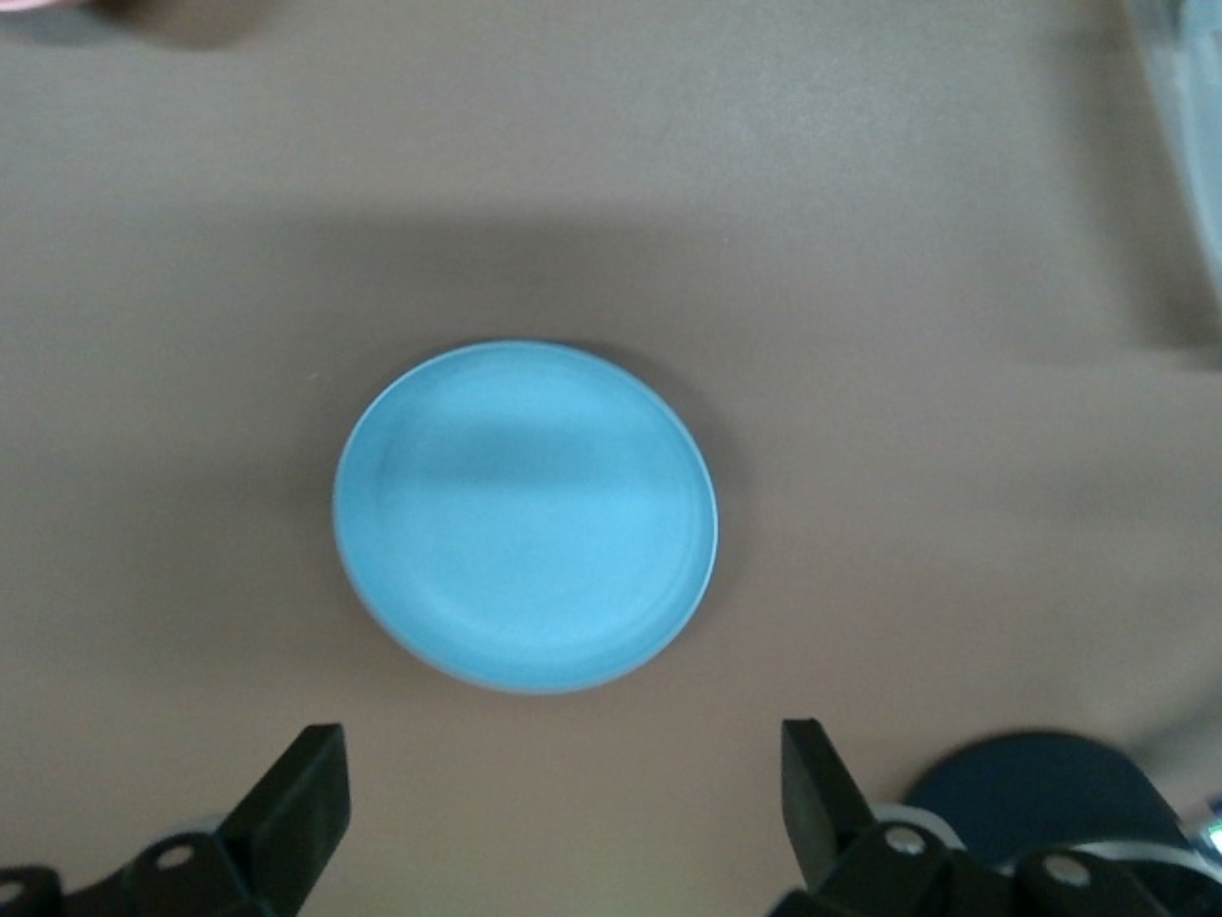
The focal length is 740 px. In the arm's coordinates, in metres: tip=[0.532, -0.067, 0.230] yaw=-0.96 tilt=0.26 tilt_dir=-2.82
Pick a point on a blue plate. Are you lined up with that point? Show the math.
Blue plate: pixel (527, 507)
Going straight down, the gripper lands at: (623, 418)
Gap right in the picture ~ -0.053 m
Gap up in the picture ~ -0.051 m
Picture right, in the arm's axes = (cos(yaw), sin(yaw)) = (cos(-0.96), sin(-0.96)) = (0.574, -0.819)
Picture up, in the arm's axes = (-sin(yaw), cos(yaw)) = (0.819, 0.574)
Move = gap right * picture right + gap up * picture up = -0.053 * (0.574, -0.819) + (-0.051) * (0.819, 0.574) = (-0.072, 0.014) m
Goal = tip + move = (0.532, -0.067) + (-0.072, 0.014) = (0.460, -0.053) m
Distance to move = sqrt((-0.072)**2 + 0.014**2) = 0.073 m
Lined up (within 0.02 m)? 0.073 >= 0.02, so no
